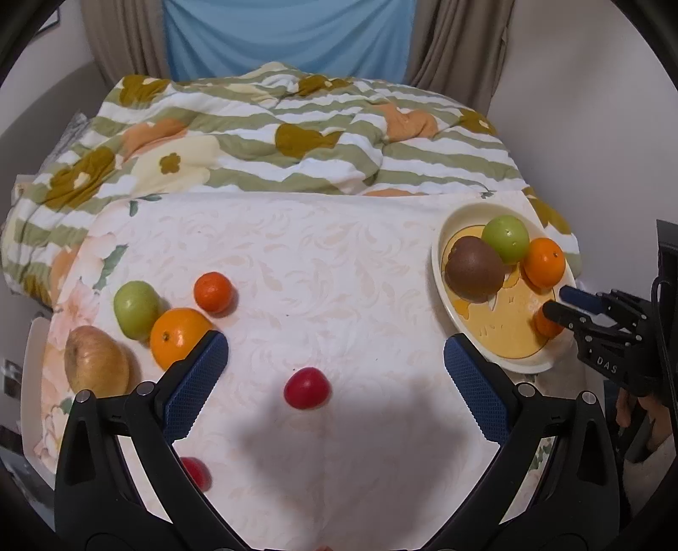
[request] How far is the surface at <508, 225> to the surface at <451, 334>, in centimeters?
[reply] It's about 12.6 centimeters.
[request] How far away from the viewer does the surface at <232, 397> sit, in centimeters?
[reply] 17.7 centimeters from the camera.
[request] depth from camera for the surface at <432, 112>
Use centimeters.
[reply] Estimated at 78.4 centimeters.
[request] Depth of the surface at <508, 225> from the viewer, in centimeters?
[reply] 22.4 centimeters or so.
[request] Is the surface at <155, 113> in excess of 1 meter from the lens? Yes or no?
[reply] no
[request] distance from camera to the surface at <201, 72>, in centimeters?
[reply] Estimated at 104.3 centimeters.
